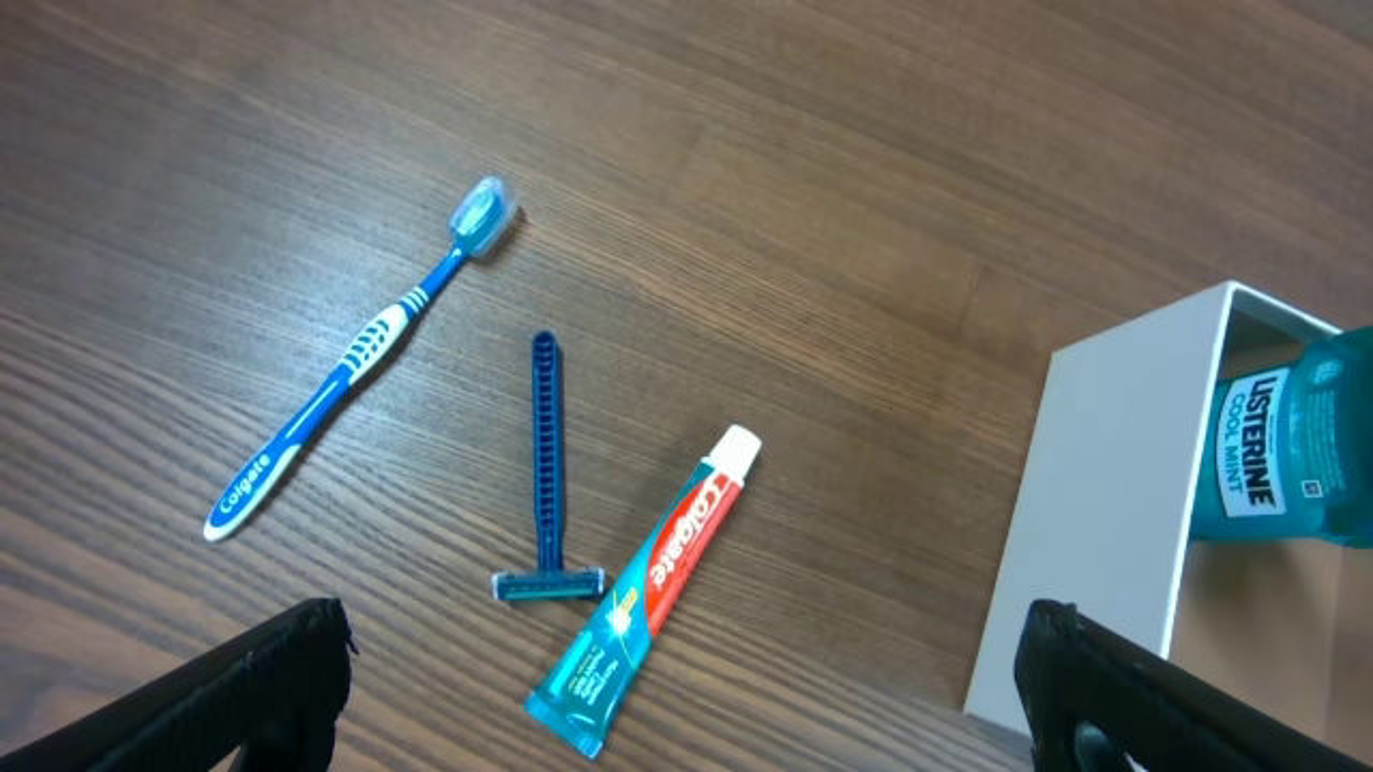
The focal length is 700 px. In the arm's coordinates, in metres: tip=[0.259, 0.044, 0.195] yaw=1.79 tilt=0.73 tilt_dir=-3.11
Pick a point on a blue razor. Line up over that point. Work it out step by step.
Blue razor: at (554, 582)
Going straight down, the gripper lands at: (605, 594)
Error right in the image ~ -0.020 m
Error up in the image ~ 0.005 m
Image right, in the arm's axes = (cos(yaw), sin(yaw)) = (cos(1.79), sin(1.79)) = (-0.217, 0.976)
Image up, in the arm's axes = (-sin(yaw), cos(yaw)) = (-0.976, -0.217)
Move = error right * image right + error up * image up = -0.020 * (-0.217, 0.976) + 0.005 * (-0.976, -0.217) = (-0.001, -0.021) m
New position = tip + move = (0.259, 0.044) + (-0.001, -0.021) = (0.258, 0.023) m
Length of the move = sqrt((-0.001)**2 + (-0.021)**2) = 0.021 m
Lined up before the move (within 0.02 m)? 0.021 >= 0.02, so no
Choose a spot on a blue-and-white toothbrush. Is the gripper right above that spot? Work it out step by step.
Blue-and-white toothbrush: at (488, 206)
Going straight down, the gripper lands at: (605, 594)
Error right in the image ~ -0.058 m
Error up in the image ~ 0.163 m
Image right, in the arm's axes = (cos(yaw), sin(yaw)) = (cos(1.79), sin(1.79)) = (-0.217, 0.976)
Image up, in the arm's axes = (-sin(yaw), cos(yaw)) = (-0.976, -0.217)
Move = error right * image right + error up * image up = -0.058 * (-0.217, 0.976) + 0.163 * (-0.976, -0.217) = (-0.147, -0.092) m
New position = tip + move = (0.259, 0.044) + (-0.147, -0.092) = (0.112, -0.048) m
Length of the move = sqrt((-0.147)**2 + (-0.092)**2) = 0.173 m
Lined up (within 0.02 m)? 0.173 >= 0.02, so no
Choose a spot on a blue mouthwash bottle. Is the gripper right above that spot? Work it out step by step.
Blue mouthwash bottle: at (1283, 479)
Going straight down, the gripper lands at: (605, 594)
Error right in the image ~ 0.238 m
Error up in the image ~ 0.042 m
Image right, in the arm's axes = (cos(yaw), sin(yaw)) = (cos(1.79), sin(1.79)) = (-0.217, 0.976)
Image up, in the arm's axes = (-sin(yaw), cos(yaw)) = (-0.976, -0.217)
Move = error right * image right + error up * image up = 0.238 * (-0.217, 0.976) + 0.042 * (-0.976, -0.217) = (-0.093, 0.223) m
New position = tip + move = (0.259, 0.044) + (-0.093, 0.223) = (0.166, 0.267) m
Length of the move = sqrt((-0.093)**2 + 0.223**2) = 0.242 m
Lined up (within 0.02 m)? 0.242 >= 0.02, so no
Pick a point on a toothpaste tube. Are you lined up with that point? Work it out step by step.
Toothpaste tube: at (573, 700)
Going straight down, the gripper lands at: (605, 594)
Error right in the image ~ -0.011 m
Error up in the image ~ -0.041 m
Image right, in the arm's axes = (cos(yaw), sin(yaw)) = (cos(1.79), sin(1.79)) = (-0.217, 0.976)
Image up, in the arm's axes = (-sin(yaw), cos(yaw)) = (-0.976, -0.217)
Move = error right * image right + error up * image up = -0.011 * (-0.217, 0.976) + (-0.041) * (-0.976, -0.217) = (0.042, -0.002) m
New position = tip + move = (0.259, 0.044) + (0.042, -0.002) = (0.301, 0.042) m
Length of the move = sqrt(0.042**2 + (-0.002)**2) = 0.042 m
Lined up (within 0.02 m)? 0.042 >= 0.02, so no
